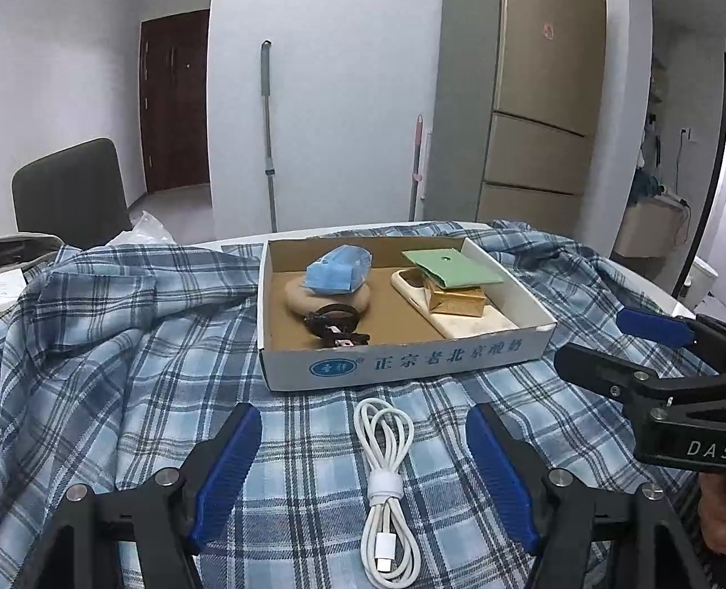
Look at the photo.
Q: Which one is less deep in the scene, the spot at (x=524, y=160) or the spot at (x=506, y=257)?
A: Comparing how far the spot at (x=524, y=160) and the spot at (x=506, y=257) are from the camera, the nearer is the spot at (x=506, y=257).
Q: From the spot at (x=524, y=160), how far is the spot at (x=313, y=136)?
A: The Euclidean distance from the spot at (x=524, y=160) to the spot at (x=313, y=136) measures 81 centimeters.
Q: If I'm looking through this camera, how far away is the spot at (x=382, y=99)?
A: In camera coordinates, the spot at (x=382, y=99) has a depth of 127 centimeters.
Q: How do the spot at (x=461, y=249) and the spot at (x=191, y=100) compare, which is closer to the camera?
A: Of the two, the spot at (x=461, y=249) and the spot at (x=191, y=100), the one nearest the camera is the spot at (x=461, y=249).
